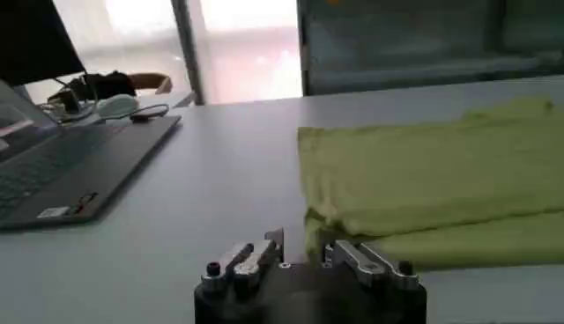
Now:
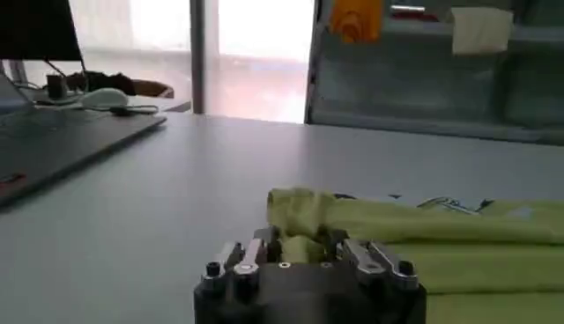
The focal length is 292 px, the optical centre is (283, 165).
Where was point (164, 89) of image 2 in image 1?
[161, 79]
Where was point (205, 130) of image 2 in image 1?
[218, 122]
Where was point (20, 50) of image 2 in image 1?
[32, 75]
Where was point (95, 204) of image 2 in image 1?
[156, 207]
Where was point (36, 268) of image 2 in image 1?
[139, 260]
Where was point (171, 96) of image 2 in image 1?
[170, 85]
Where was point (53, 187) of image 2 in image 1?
[117, 199]
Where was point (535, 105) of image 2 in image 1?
[534, 28]
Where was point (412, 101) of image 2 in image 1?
[407, 47]
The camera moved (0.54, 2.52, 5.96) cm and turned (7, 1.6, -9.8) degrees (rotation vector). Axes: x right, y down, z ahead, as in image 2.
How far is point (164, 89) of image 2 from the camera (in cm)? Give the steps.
Match in image 1: (161, 79)
Lens distortion: small
Corrected for the turn = (161, 79) rotated by (-7, -1.6, 9.8) degrees = (169, 96)
Parallax in y = 96 - 89 = 7 px, too small to triangulate
Estimated depth ≈ 163.7 cm
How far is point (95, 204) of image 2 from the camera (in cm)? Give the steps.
Match in image 1: (156, 207)
Lens distortion: small
Corrected for the turn = (156, 207) rotated by (-7, -1.6, 9.8) degrees = (135, 221)
Parallax in x = 135 - 95 = 40 px
Pixels from centre = 135 - 283 = -148 px
Depth = (focal length * move right - pixels from centre * move ahead) / parallax = (292 * 0.54 - (-148) * 5.96) / 40 = (157.68 - (-882.08)) / 40 = 1039.76 / 40 = 26.0 cm
